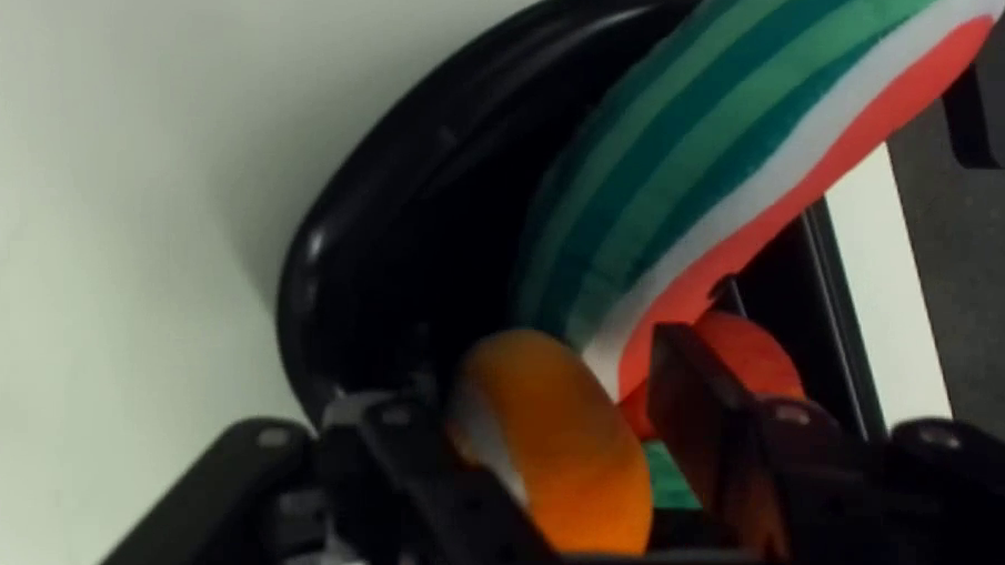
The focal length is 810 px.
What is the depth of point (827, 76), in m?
0.150
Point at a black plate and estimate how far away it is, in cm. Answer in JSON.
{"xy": [315, 250], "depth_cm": 16.1}
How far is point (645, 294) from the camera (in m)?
0.166
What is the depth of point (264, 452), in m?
0.114
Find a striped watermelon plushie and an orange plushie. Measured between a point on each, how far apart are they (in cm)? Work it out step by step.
Striped watermelon plushie: at (672, 129), depth ≈ 15.7 cm
Orange plushie: at (561, 434), depth ≈ 15.2 cm
Difference across the image ≈ 6.2 cm
Depth difference = 15.7 - 15.2 = 0.5 cm
Straight-line distance = sqrt(difference across the image^2 + depth difference^2) = sqrt(6.2^2 + 0.5^2) = 6.2 cm
